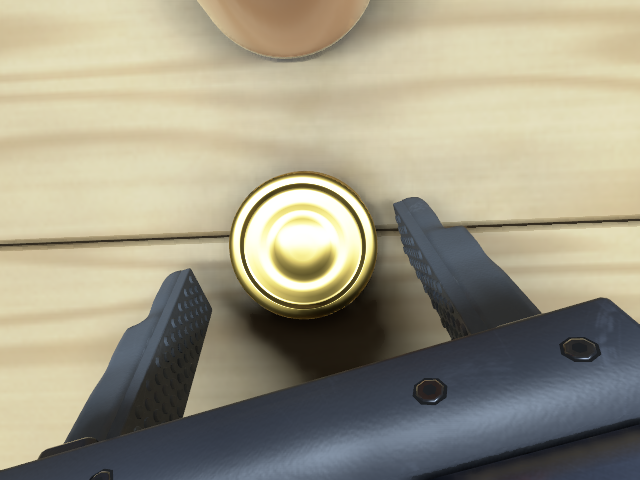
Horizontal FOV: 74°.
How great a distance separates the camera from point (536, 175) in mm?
175

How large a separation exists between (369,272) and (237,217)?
0.185ft

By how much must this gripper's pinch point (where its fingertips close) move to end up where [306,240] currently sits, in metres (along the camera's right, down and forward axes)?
(0.003, -0.007, 0.012)

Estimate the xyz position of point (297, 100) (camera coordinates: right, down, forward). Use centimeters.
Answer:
(-0.9, -5.7, 17.5)

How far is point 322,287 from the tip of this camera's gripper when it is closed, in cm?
2.1

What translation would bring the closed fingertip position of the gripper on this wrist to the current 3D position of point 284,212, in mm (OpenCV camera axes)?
(-6, -18, 12)

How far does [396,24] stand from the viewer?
17.0 centimetres

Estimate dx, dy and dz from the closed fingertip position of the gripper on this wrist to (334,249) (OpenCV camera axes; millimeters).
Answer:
(14, -3, 13)

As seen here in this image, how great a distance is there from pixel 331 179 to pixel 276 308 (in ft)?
0.183

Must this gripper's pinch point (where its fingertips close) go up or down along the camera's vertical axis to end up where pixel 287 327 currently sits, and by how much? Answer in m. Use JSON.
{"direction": "down", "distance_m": 0.032}

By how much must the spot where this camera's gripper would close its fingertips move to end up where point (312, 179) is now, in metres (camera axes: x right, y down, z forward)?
(0.005, -0.030, 0.009)

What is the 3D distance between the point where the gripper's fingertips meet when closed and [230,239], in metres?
0.031

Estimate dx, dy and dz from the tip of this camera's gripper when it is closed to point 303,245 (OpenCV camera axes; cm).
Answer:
(0.1, -0.5, 1.3)

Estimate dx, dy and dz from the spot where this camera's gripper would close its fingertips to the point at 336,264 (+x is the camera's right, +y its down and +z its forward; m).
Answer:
(0.014, 0.003, 0.014)

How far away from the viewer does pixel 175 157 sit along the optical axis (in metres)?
0.180

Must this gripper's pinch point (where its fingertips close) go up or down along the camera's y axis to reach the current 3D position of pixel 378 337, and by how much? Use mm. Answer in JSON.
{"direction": "down", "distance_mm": 36}

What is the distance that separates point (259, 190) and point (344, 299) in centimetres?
5.5

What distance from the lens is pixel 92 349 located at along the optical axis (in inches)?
7.55

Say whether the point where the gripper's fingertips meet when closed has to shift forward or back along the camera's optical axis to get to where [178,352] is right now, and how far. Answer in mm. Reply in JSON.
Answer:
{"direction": "back", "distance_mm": 30}

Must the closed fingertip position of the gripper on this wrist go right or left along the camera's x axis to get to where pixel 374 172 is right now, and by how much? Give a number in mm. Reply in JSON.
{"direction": "right", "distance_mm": 30}
